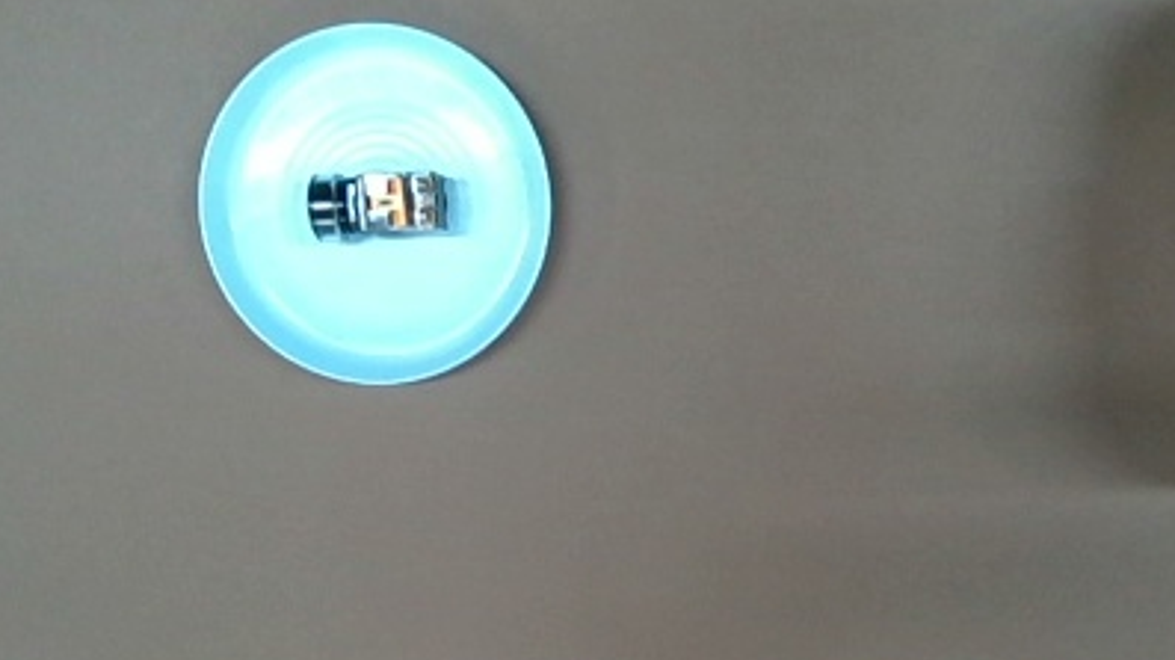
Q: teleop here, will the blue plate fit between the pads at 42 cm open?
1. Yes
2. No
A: 1. Yes
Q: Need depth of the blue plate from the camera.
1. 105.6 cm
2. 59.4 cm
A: 2. 59.4 cm
